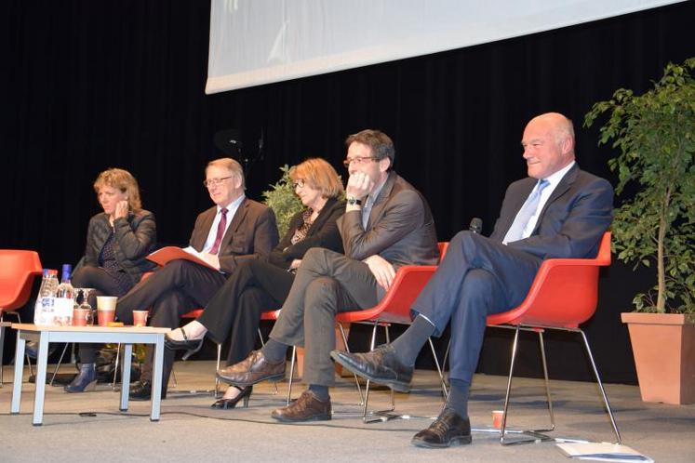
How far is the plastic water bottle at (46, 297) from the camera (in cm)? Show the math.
Endpoints: (50, 269), (42, 325)
Actual size ~ 21.9 cm
Size in the image = sqrt((50 - 42)**2 + (325 - 269)**2) = 57 px
Focal length ~ 840 px
Depth = focal length * actual size / size in the image = 840 * 21.9 / 57 = 322.7 cm
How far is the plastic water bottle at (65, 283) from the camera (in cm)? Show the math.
Endpoints: (66, 264), (64, 298)
Actual size ~ 13.5 cm
Size in the image = sqrt((66 - 64)**2 + (298 - 264)**2) = 34 px
Depth = focal length * actual size / size in the image = 840 * 13.5 / 34 = 333.5 cm
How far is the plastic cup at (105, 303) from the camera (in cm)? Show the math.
Endpoints: (96, 302), (117, 302)
Actual size ~ 8.5 cm
Size in the image = 117 - 96 = 21 px
Depth = focal length * actual size / size in the image = 840 * 8.5 / 21 = 340.0 cm
